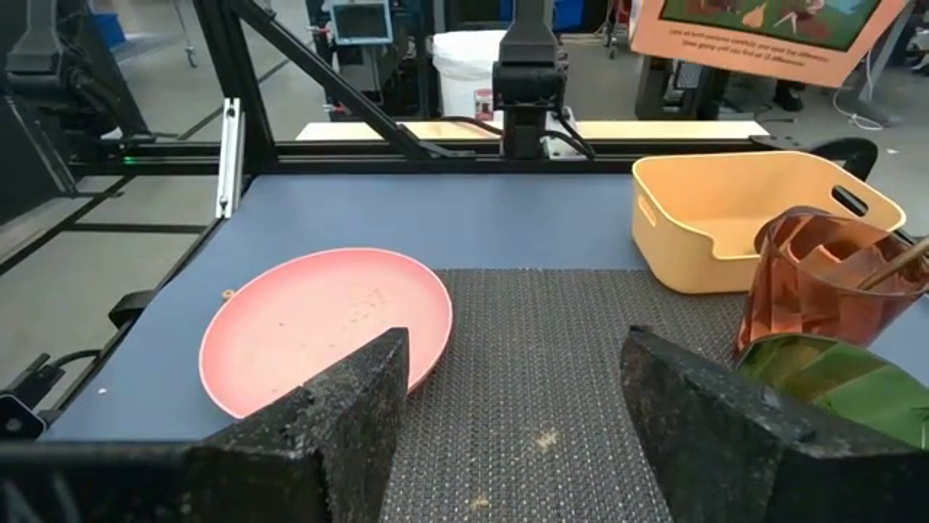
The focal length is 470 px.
how far left right up down to get on the coarse dark woven placemat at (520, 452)
2.5 centimeters to the right, then 17.2 centimeters down

Estimate how much forward motion is left before the fingertips draw level with the coarse dark woven placemat.
15.2 centimeters

